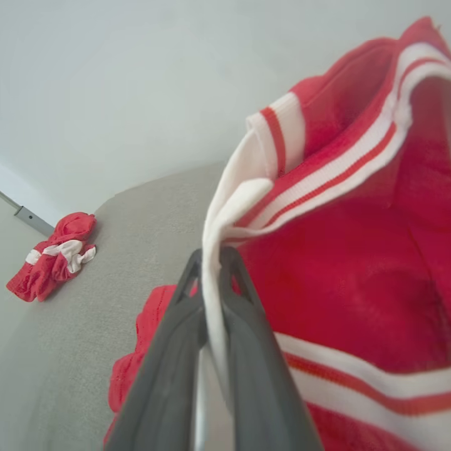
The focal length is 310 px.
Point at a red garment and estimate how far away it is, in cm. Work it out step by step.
Location: (56, 259)
Endpoints: (20, 297), (95, 219)
Size in pixels = √((95 − 20)² + (297 − 219)²) = 108 px
Actual size ≈ 18.7 cm
Distance = focal length × actual size ÷ size in pixels = 310 × 18.7 ÷ 108 = 53.7 cm
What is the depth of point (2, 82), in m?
0.715
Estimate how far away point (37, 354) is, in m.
0.439
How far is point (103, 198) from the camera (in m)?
0.969
